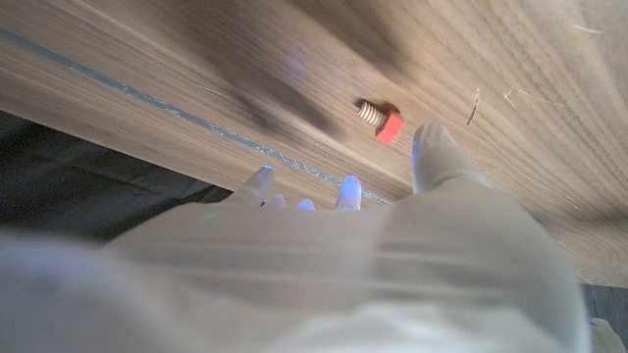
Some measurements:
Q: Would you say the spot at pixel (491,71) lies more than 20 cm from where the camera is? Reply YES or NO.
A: NO
